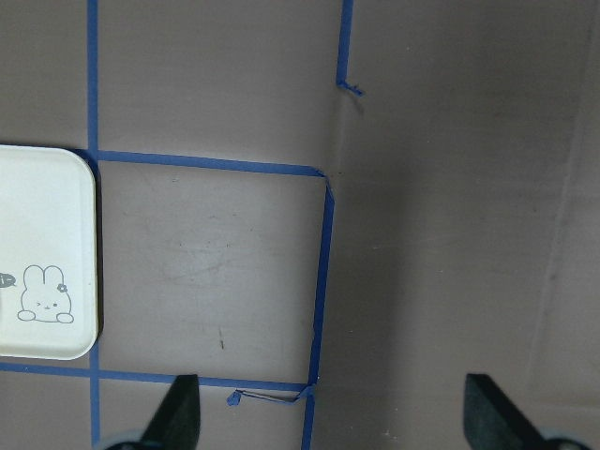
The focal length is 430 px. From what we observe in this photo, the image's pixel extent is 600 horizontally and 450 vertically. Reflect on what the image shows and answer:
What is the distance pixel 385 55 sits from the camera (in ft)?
1.38

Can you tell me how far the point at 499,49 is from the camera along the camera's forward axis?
420 millimetres

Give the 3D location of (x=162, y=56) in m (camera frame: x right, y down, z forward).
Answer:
(-0.135, -0.164, 0.419)

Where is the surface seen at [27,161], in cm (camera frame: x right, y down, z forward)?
(-27.5, -6.5, 43.5)

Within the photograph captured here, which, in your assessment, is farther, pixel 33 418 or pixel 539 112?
pixel 33 418

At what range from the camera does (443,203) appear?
44.7cm

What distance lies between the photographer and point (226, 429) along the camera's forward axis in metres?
0.49

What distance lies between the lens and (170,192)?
0.44 meters

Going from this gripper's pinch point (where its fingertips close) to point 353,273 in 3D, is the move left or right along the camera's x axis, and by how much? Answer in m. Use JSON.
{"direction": "right", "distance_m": 0.042}

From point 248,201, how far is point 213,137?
73 mm

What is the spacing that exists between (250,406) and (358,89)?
361 mm

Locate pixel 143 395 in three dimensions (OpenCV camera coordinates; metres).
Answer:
(-0.177, 0.188, 0.486)

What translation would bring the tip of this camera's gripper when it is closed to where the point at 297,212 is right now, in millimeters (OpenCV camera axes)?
(-17, -72, 288)

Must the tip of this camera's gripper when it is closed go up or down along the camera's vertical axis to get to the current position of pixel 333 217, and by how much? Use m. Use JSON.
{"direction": "up", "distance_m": 0.067}

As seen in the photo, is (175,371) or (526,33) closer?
(526,33)

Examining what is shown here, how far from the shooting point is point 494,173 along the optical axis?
0.44 m

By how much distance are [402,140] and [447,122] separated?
4.7cm

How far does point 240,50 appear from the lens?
0.42 meters

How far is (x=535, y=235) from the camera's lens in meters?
0.46

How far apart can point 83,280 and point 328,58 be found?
0.34 metres

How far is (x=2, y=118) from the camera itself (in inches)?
16.89

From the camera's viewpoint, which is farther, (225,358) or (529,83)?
(225,358)

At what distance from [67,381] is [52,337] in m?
0.05

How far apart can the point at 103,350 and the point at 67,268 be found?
0.10 metres

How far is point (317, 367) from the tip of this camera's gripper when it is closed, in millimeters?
335
